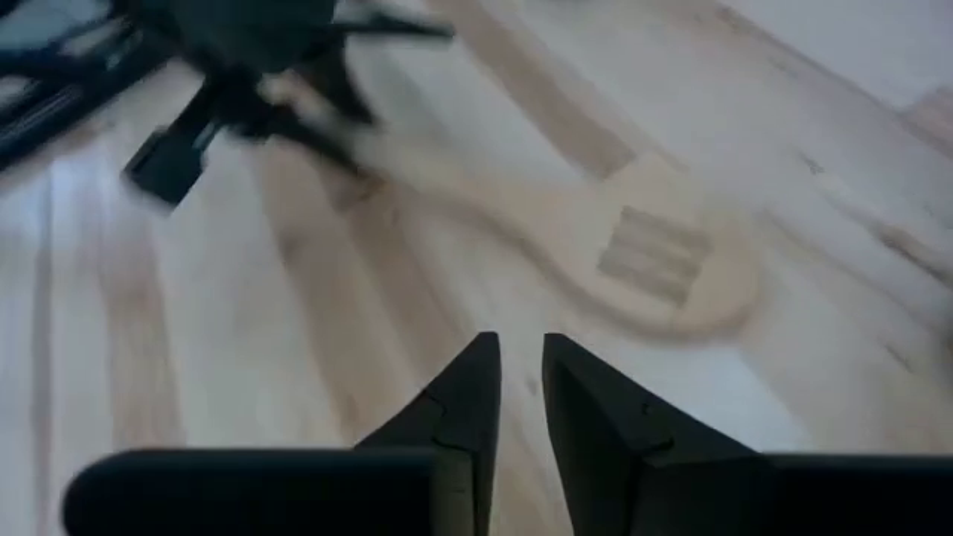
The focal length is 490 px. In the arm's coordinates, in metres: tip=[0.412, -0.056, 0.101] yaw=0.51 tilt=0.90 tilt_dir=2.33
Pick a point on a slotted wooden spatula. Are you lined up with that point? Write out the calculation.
Slotted wooden spatula: at (644, 246)
Where the gripper would land if lowered vertically: (585, 439)
Error right in the picture ≈ 0.039 m
Error up in the picture ≈ 0.087 m
Picture right, in the arm's axes = (cos(yaw), sin(yaw)) = (cos(0.51), sin(0.51)) = (0.873, 0.488)
Picture up, in the arm's axes = (-sin(yaw), cos(yaw)) = (-0.488, 0.873)
Move = error right × picture right + error up × picture up = 0.039 × (0.873, 0.488) + 0.087 × (-0.488, 0.873) = (-0.008, 0.095) m
Target = tip + move = (0.412, -0.056) + (-0.008, 0.095) = (0.404, 0.039) m
Distance to move = √((-0.008)² + 0.095²) = 0.095 m
Lined up (within 0.02 m)? 0.095 ≥ 0.02, so no
